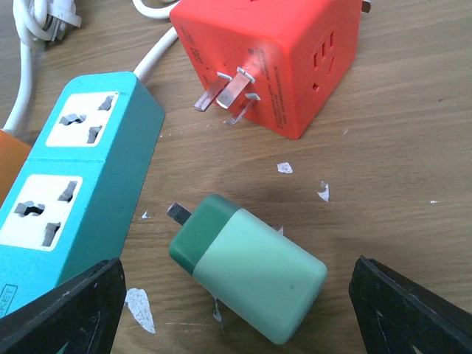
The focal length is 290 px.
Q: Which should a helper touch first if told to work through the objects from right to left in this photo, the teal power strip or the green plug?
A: the green plug
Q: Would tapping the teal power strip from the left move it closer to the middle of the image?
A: yes
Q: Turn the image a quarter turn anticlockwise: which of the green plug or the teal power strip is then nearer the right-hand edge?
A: the green plug
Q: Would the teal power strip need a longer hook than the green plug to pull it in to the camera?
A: yes
